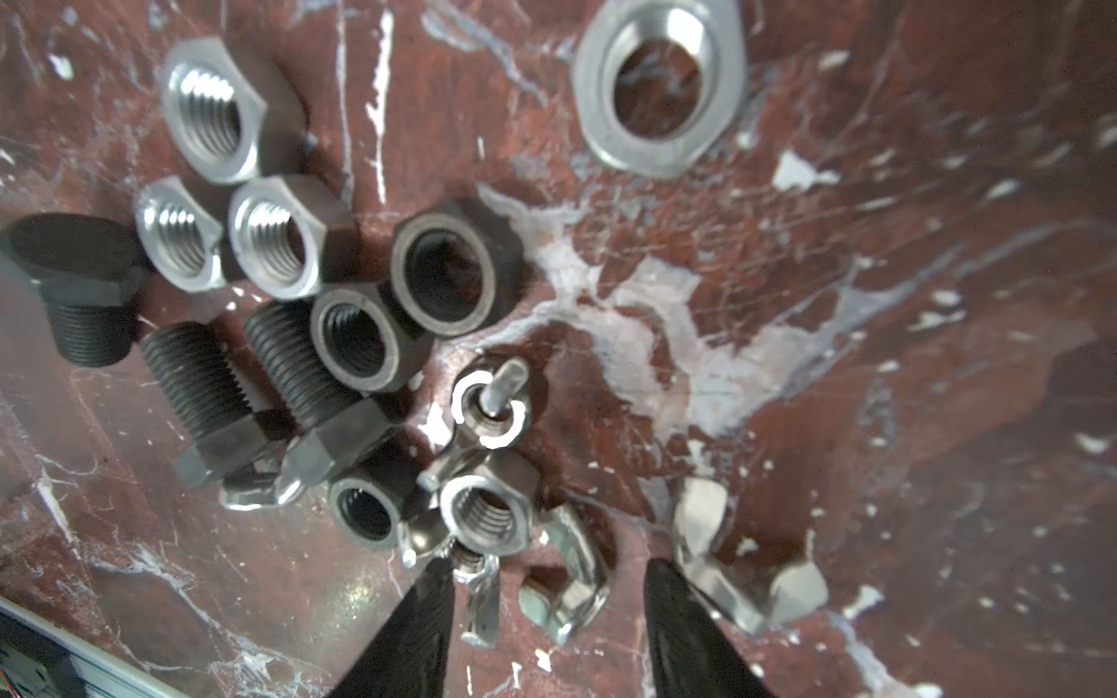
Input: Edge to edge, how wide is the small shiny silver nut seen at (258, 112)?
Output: 28 millimeters
